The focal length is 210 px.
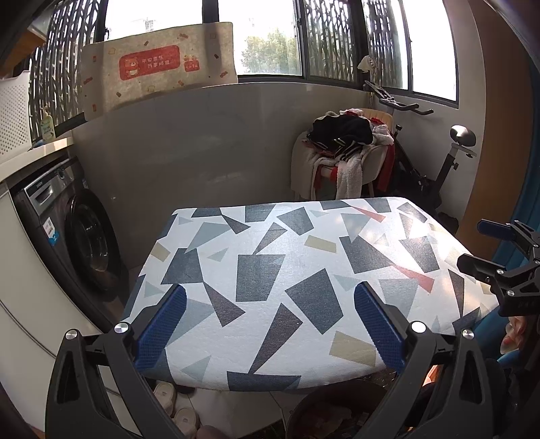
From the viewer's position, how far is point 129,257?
1167 millimetres

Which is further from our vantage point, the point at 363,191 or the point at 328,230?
the point at 363,191

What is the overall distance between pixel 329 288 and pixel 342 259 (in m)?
0.10

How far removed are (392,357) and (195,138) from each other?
49.01 inches

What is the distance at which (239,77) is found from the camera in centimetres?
114.2

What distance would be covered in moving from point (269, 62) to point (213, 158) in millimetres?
862

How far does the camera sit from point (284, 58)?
122.5 centimetres

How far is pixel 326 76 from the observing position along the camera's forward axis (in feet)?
4.68

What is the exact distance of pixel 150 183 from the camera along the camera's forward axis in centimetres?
105.4

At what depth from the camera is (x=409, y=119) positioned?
1264 mm

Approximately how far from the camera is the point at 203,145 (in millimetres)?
1119

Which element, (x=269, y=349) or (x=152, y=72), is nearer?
(x=269, y=349)

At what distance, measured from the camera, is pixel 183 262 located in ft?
1.67

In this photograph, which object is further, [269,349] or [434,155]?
[434,155]

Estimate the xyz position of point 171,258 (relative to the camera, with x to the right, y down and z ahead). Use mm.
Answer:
(-264, 93, 517)

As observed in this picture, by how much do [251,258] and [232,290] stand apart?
0.11 m

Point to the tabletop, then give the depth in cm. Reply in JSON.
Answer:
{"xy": [257, 266], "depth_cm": 48.7}

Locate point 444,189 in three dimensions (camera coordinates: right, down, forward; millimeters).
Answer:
(1322, -261, 1125)
